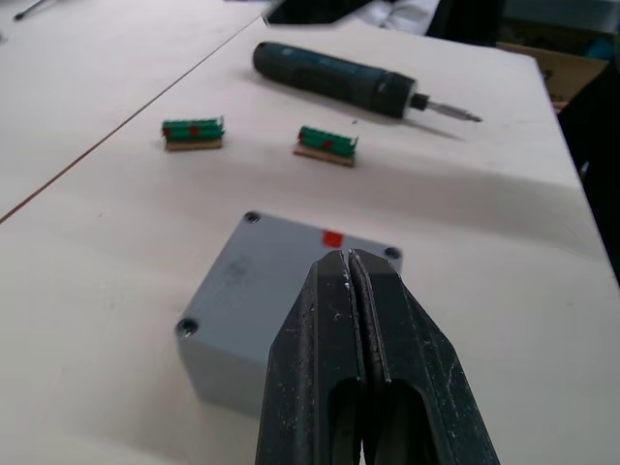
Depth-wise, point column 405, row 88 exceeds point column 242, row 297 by 8.0 inches.
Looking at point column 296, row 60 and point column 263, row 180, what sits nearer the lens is point column 263, row 180.
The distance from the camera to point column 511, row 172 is 13.0 inches.
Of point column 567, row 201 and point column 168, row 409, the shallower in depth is point column 168, row 409.
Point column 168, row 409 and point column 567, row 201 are 12.9 inches apart.
